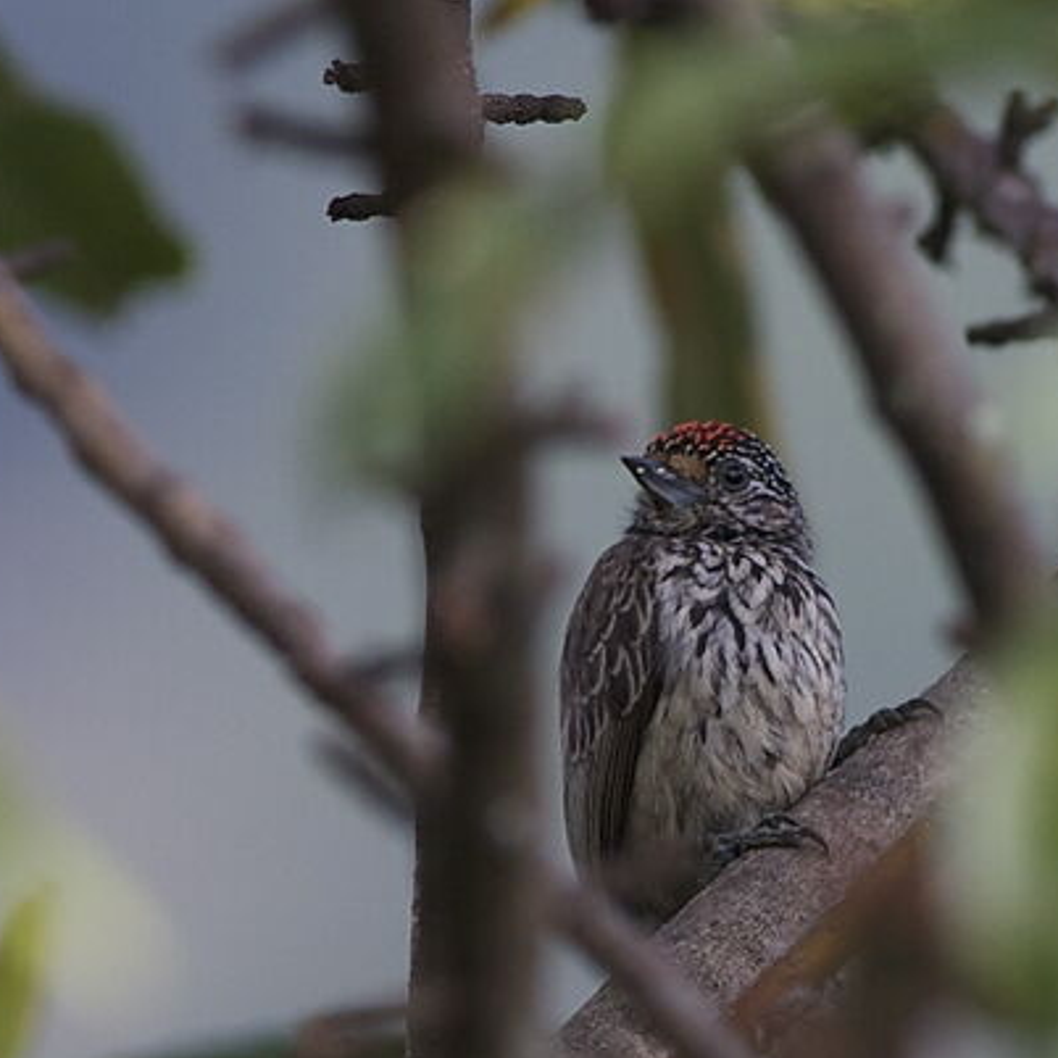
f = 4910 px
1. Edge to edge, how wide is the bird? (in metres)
0.043 meters
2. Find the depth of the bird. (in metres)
0.736 meters
